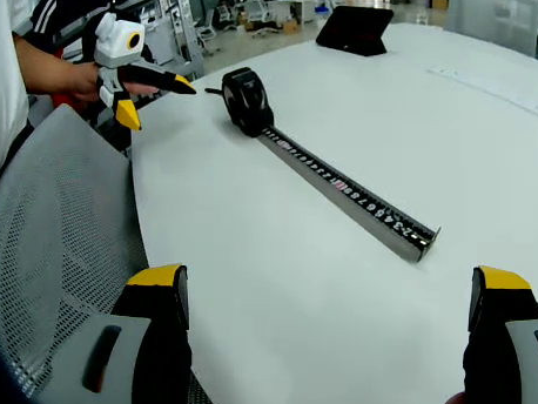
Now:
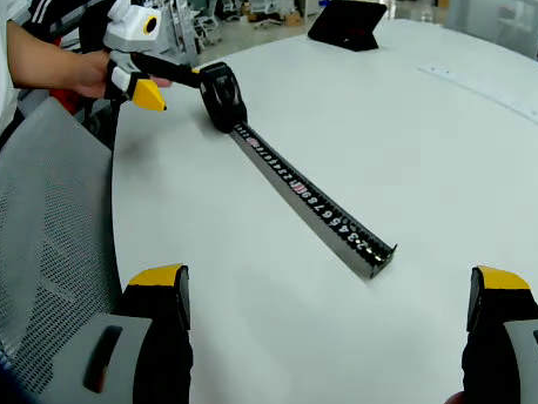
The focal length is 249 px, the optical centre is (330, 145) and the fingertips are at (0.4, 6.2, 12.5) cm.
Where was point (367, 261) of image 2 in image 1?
[414, 245]
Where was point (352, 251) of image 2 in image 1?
[400, 238]
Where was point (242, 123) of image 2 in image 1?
[270, 127]
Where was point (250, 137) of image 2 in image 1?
[281, 140]
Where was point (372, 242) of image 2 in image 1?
[416, 228]
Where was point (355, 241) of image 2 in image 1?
[400, 229]
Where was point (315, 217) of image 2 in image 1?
[360, 211]
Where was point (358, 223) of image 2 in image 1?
[401, 213]
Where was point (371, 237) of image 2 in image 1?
[415, 224]
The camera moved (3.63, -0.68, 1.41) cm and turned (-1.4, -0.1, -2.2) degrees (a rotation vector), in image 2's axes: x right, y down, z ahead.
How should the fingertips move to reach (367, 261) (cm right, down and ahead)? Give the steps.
Match in image 1: (414, 245)
Lens distortion: too large to triangulate
Depth ≈ 16.2 cm
Right of the camera ≈ 2.6 cm
Down from the camera ≈ 8.2 cm
From the fingertips = (right, down, depth) - fingertips = (2.6, 8.2, 16.2) - (0.4, 6.2, 12.5) = (2.2, 2.0, 3.7) cm
If I closed now, would that point be between the fingertips? no
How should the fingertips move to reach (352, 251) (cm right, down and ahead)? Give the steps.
Match in image 1: (400, 238)
Lens distortion: too large to triangulate
Depth ≈ 16.9 cm
Right of the camera ≈ 1.6 cm
Down from the camera ≈ 7.7 cm
From the fingertips = (right, down, depth) - fingertips = (1.6, 7.7, 16.9) - (0.4, 6.2, 12.5) = (1.2, 1.5, 4.4) cm
If I closed now, would that point be between the fingertips? no
